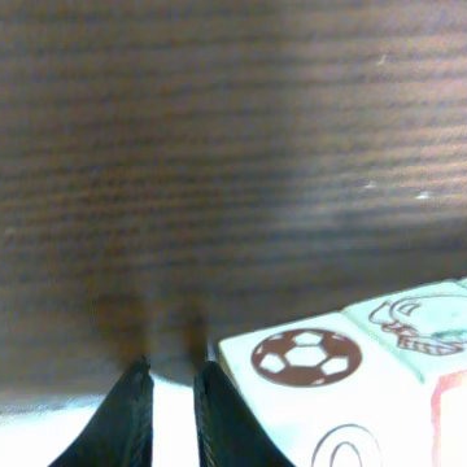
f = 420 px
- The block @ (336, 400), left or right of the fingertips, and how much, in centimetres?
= right: 3.1
